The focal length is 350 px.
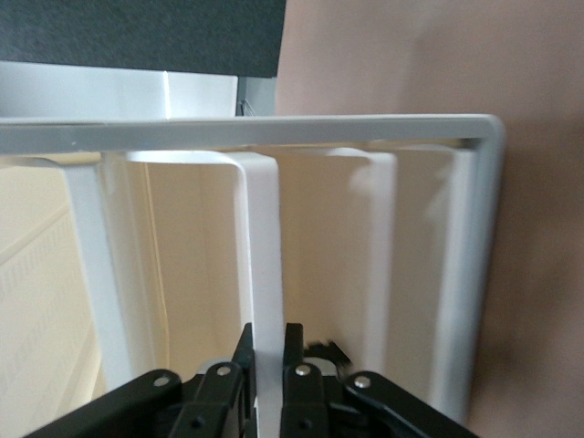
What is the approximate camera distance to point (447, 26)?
24.7 cm

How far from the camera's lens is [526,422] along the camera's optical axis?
21.1 centimetres

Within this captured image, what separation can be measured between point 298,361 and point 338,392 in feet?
0.061

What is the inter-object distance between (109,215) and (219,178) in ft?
0.373

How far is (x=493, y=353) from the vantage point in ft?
0.754

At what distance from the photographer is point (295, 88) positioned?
0.531 meters

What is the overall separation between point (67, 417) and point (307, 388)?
67 mm

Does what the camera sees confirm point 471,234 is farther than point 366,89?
No

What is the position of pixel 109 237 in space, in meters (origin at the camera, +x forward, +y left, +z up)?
(0.153, 0.080, -0.006)

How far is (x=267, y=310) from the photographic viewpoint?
132mm

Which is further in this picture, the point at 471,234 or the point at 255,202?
the point at 471,234

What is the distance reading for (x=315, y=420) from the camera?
0.088 metres

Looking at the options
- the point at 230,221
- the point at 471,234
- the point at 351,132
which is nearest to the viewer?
the point at 351,132

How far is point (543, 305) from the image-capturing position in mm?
196

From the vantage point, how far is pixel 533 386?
205 millimetres

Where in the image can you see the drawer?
(265,247)

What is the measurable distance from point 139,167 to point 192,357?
178 millimetres

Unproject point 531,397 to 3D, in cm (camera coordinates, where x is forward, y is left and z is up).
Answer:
(20.6, -13.9, -10.3)
